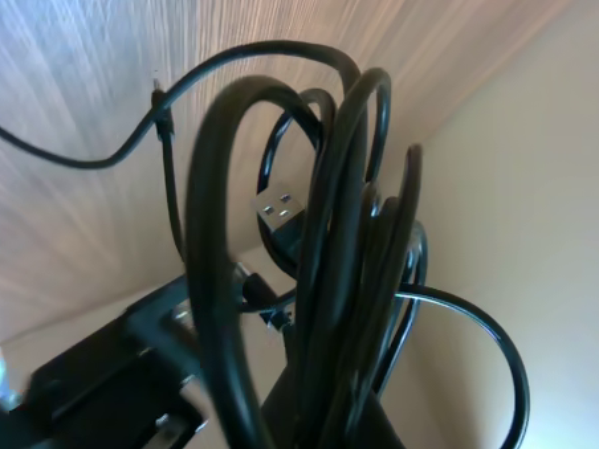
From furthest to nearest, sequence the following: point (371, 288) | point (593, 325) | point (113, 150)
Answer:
1. point (593, 325)
2. point (113, 150)
3. point (371, 288)

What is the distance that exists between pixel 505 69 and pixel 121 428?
0.532m

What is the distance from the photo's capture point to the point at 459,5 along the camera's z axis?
339 mm

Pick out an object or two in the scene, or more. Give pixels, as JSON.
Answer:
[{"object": "USB plug", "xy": [281, 211]}]

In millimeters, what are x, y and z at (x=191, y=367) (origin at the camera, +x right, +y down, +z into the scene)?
(-50, 67, 204)

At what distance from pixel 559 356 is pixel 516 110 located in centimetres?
35.9

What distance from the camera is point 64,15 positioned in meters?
0.206

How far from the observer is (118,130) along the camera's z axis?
0.317m

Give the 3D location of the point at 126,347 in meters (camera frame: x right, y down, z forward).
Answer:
(-0.081, 0.058, 0.208)

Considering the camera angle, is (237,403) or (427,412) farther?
(427,412)

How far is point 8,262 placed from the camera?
0.472m

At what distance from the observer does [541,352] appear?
2.056 feet

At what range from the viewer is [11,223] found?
1.265 feet

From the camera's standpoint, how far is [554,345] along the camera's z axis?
59.5cm

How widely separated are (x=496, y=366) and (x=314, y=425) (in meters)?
0.791

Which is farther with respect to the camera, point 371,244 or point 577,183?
point 577,183

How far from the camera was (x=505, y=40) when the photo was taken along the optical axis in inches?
17.33

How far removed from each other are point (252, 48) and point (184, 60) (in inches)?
1.70
